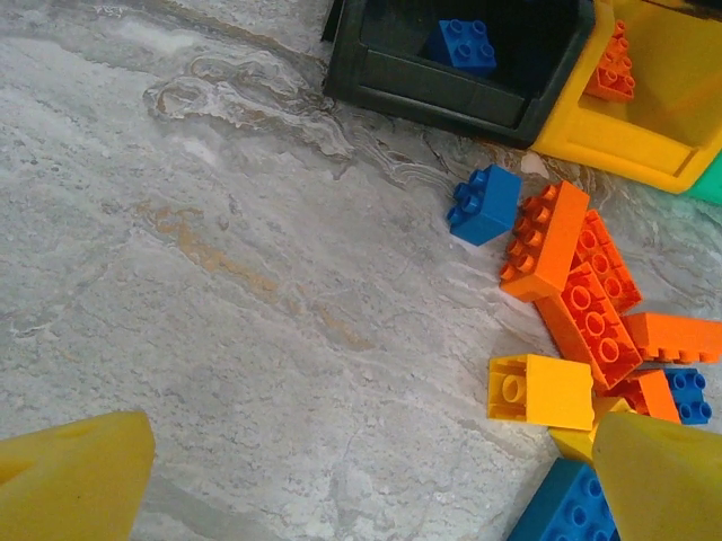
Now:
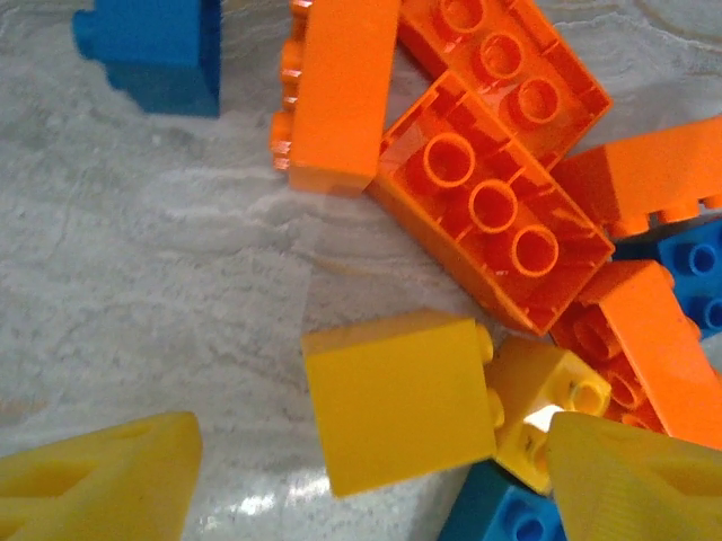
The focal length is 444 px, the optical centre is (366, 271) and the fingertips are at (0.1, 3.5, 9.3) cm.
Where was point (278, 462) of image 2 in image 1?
[465, 421]
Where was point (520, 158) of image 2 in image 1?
[607, 307]
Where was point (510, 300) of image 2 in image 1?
[598, 367]
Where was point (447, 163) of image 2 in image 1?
[579, 299]
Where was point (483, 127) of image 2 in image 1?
[592, 290]
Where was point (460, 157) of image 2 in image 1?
[584, 298]
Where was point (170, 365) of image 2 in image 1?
[430, 350]
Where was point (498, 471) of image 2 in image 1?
[573, 461]
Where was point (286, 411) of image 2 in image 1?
[475, 394]
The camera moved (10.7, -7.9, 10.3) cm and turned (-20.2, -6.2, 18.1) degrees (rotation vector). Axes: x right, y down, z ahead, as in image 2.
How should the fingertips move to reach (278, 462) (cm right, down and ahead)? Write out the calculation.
Match in image 1: (465, 421)
Lens distortion: small
With the camera's turn undone = (465, 421) rotated by (20.2, 6.2, -18.1) degrees = (529, 219)
Parallax in x = 529 - 278 = 251 px
Pixels from centre = 529 - 366 = 163 px
Depth = (focal length * move right - pixels from centre * move ahead) / parallax = (444 * 10.7 - 163 * 10.3) / 251 = (4750.8 - 1678.9) / 251 = 3071.9 / 251 = 12.2 cm
Right of the camera = (x - centre x) * depth / focal length = (278 - 366) * 12.2 / 444 = -2.4 cm
Down from the camera = (y - centre y) * depth / focal length = (462 - 271) * 12.2 / 444 = 5.2 cm
Offset = (right, down, depth) - fingertips = (-2.4, 5.2, 12.2) - (0.1, 3.5, 9.3) = (-2.5, 1.7, 2.9) cm
Between the fingers? no
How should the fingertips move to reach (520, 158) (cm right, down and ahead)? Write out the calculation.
Match in image 1: (607, 307)
Lens distortion: small
With the camera's turn undone = (607, 307) rotated by (20.2, 6.2, -18.1) degrees = (665, 48)
Parallax in x = 665 - 520 = 145 px
Pixels from centre = 665 - 366 = 299 px
Depth = (focal length * move right - pixels from centre * move ahead) / parallax = (444 * 10.7 - 299 * 10.3) / 145 = (4750.8 - 3079.7) / 145 = 1671.1 / 145 = 11.5 cm
Right of the camera = (x - centre x) * depth / focal length = (520 - 366) * 11.5 / 444 = 4.0 cm
Down from the camera = (y - centre y) * depth / focal length = (158 - 271) * 11.5 / 444 = -2.9 cm
Offset = (right, down, depth) - fingertips = (4.0, -2.9, 11.5) - (0.1, 3.5, 9.3) = (3.9, -6.4, 2.2) cm
Between the fingers? no
